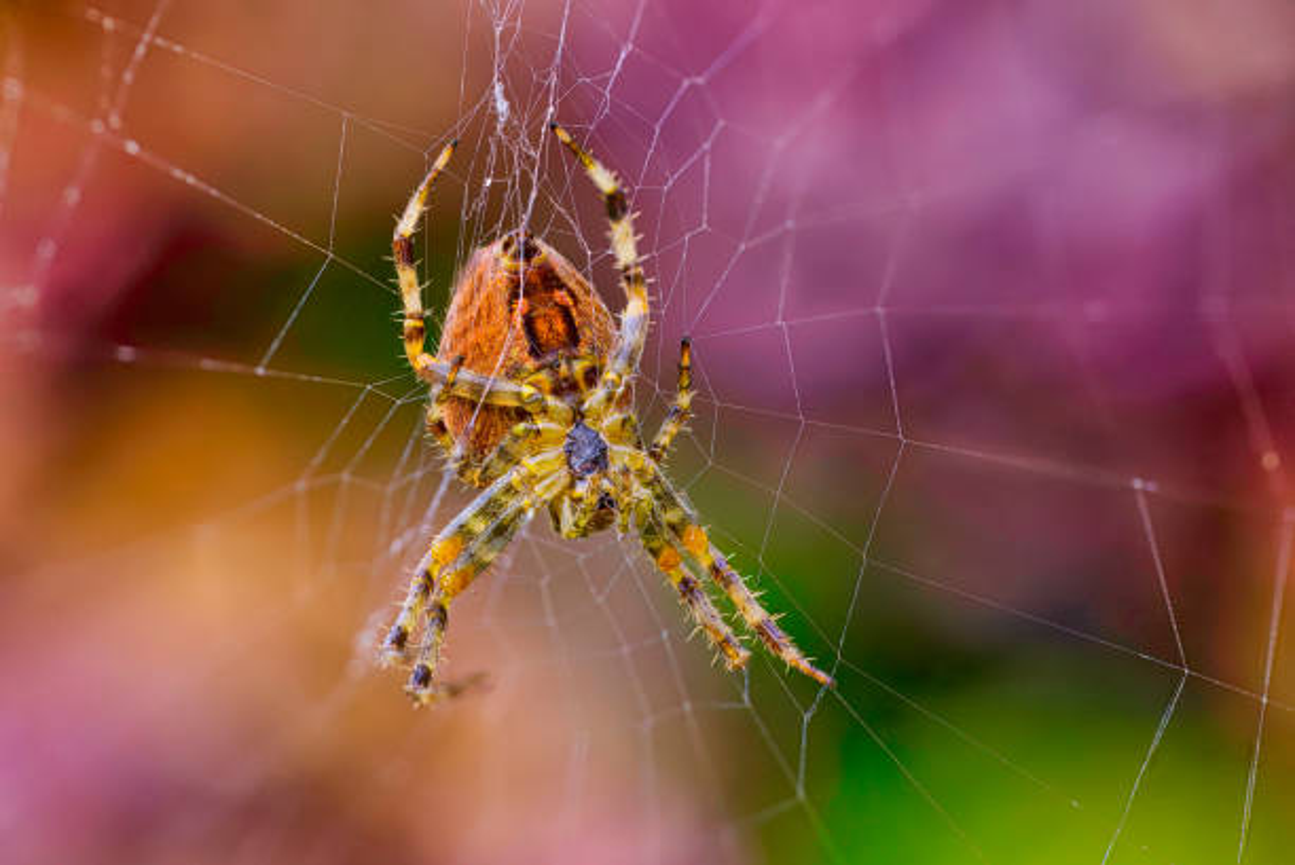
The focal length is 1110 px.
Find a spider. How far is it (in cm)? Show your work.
Pixel: (551, 432)
Edges: (453, 144), (733, 669)
Size in pixels = sqrt((733 - 453)^2 + (669 - 144)^2) = 595 px
Actual size: about 2.8 cm
Distance from the camera = focal length * actual size / size in pixels = 1110 * 2.8 / 595 = 5.2 cm
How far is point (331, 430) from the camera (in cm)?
6.3
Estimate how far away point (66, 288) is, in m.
0.05
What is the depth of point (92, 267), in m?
0.05
